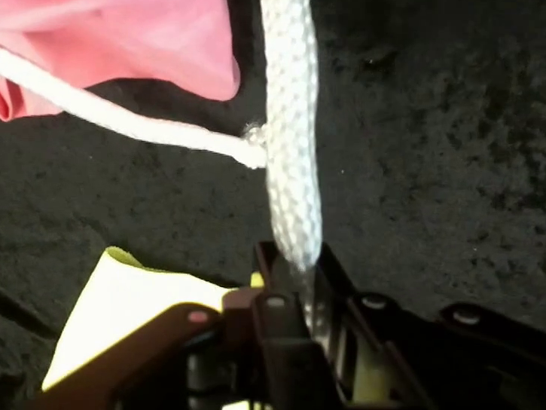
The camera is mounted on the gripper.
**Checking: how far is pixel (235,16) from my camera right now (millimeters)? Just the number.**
300

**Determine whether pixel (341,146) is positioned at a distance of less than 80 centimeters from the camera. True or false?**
True

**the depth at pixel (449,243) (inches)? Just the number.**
14

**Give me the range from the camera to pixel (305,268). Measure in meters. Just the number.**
0.15

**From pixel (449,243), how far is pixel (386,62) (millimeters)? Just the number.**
124

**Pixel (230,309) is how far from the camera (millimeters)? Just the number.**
133

